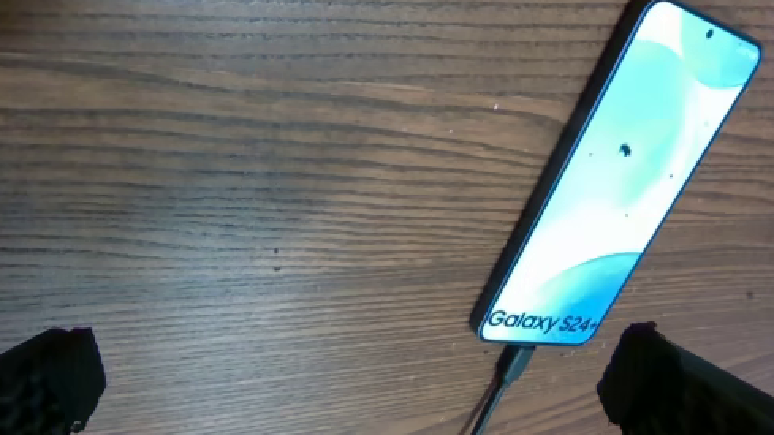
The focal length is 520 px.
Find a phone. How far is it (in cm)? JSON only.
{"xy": [676, 64], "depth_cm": 19.7}
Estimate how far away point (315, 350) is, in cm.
21.0
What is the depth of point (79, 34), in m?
0.133
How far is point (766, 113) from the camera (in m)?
0.243
